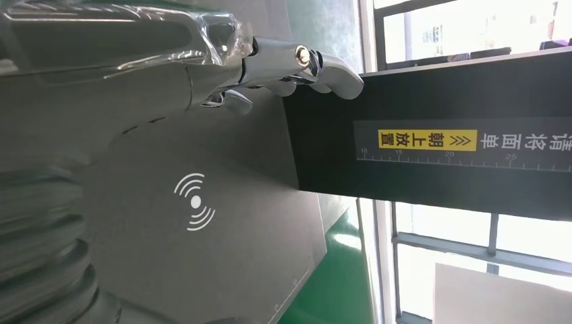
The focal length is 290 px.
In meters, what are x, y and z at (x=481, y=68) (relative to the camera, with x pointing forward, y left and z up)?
(0.245, -0.165, 0.081)

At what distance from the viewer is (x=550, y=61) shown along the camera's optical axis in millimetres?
219

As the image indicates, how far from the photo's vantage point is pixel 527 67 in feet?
0.75

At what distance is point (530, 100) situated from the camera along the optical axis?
0.23 m

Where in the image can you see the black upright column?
[432,136]

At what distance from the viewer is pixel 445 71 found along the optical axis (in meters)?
0.26

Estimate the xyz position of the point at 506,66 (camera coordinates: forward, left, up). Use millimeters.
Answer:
(234, -179, 79)

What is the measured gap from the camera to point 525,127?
0.24 metres

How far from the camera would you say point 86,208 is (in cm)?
17.6

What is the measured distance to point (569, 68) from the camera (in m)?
0.21

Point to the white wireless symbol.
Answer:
[195,202]

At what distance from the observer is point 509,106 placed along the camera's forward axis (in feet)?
0.79
